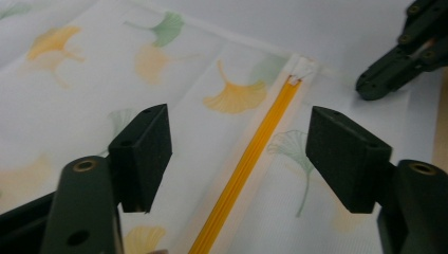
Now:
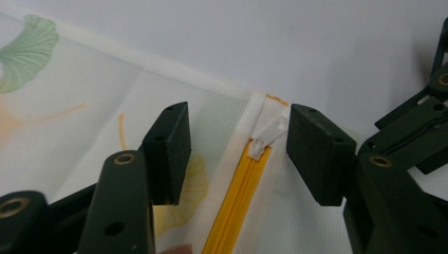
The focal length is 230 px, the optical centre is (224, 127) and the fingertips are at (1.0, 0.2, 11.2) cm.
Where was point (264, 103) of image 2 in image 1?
[299, 59]
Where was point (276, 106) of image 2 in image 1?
[306, 61]
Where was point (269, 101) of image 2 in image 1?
[302, 58]
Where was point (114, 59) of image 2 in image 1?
[213, 34]
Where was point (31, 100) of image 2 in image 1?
[172, 50]
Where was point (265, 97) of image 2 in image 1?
[300, 56]
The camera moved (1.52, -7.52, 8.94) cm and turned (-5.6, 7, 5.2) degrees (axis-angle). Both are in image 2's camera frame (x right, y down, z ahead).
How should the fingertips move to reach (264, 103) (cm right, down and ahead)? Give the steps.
Same point in image 1: (299, 59)
Lens distortion: small
Without the rotation = (299, 59) rotated by (5.6, -7, -5.2) degrees = (264, 31)
Disparity in y = 31 - 103 = -72 px
Pixels from centre = 31 - 127 = -96 px
Depth = (focal length · move down - pixels from centre · move ahead) / disparity = (230 · (-7.52) - (-96) · 8.94) / (-72) = (-1729.6 - (-858.24)) / (-72) = -871.36 / (-72) = 12.1 cm
Right of the camera = (x - centre x) · depth / focal length = (264 - 224) · 12.1 / 230 = 2.1 cm
Down from the camera = (y - centre y) · depth / focal length = (103 - 127) · 12.1 / 230 = -1.3 cm
From the fingertips = (right, down, depth) - fingertips = (2.1, -1.3, 12.1) - (1.0, 0.2, 11.2) = (1.1, -1.5, 0.9) cm
Would the fingertips close on that exact spot? maybe
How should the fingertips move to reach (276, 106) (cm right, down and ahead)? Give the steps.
Same point in image 1: (306, 61)
Lens distortion: small
Without the rotation = (306, 61) rotated by (5.6, -7, -5.2) degrees = (271, 33)
Disparity in y = 33 - 106 = -73 px
Pixels from centre = 33 - 127 = -94 px
Depth = (focal length · move down - pixels from centre · move ahead) / disparity = (230 · (-7.52) - (-94) · 8.94) / (-73) = (-1729.6 - (-840.36)) / (-73) = -889.24 / (-73) = 12.2 cm
Right of the camera = (x - centre x) · depth / focal length = (276 - 224) · 12.2 / 230 = 2.8 cm
Down from the camera = (y - centre y) · depth / focal length = (106 - 127) · 12.2 / 230 = -1.1 cm
From the fingertips = (right, down, depth) - fingertips = (2.8, -1.1, 12.2) - (1.0, 0.2, 11.2) = (1.8, -1.3, 1.0) cm
Would the fingertips close on that exact spot? maybe
